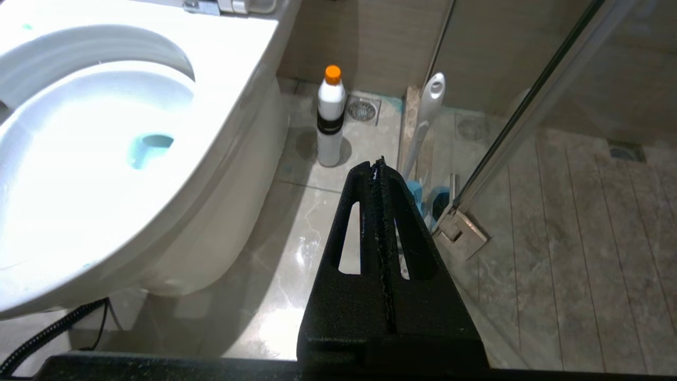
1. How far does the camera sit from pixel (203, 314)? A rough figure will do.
Around 0.69 m.
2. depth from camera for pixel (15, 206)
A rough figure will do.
It's roughly 0.45 m from the lens.
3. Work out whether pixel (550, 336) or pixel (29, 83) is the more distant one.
Pixel (550, 336), by depth.
